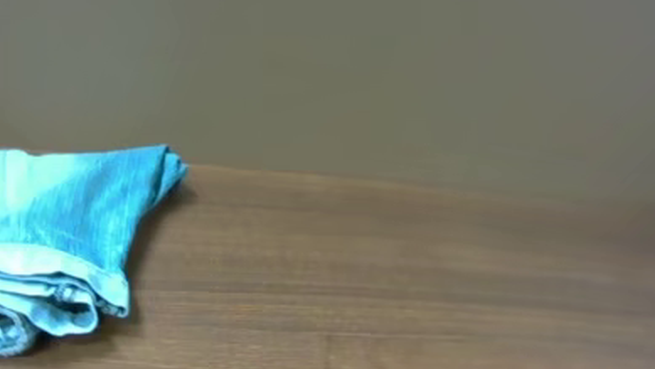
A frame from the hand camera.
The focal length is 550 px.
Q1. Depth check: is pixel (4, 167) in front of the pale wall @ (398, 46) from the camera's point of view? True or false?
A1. true

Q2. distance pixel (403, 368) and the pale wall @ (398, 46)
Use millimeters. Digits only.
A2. 342

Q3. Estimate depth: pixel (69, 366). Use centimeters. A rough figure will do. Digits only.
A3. 31

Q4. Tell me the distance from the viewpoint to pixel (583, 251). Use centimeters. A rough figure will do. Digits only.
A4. 57

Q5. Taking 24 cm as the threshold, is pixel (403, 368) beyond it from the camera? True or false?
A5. true

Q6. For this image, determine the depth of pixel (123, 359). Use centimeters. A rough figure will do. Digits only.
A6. 32

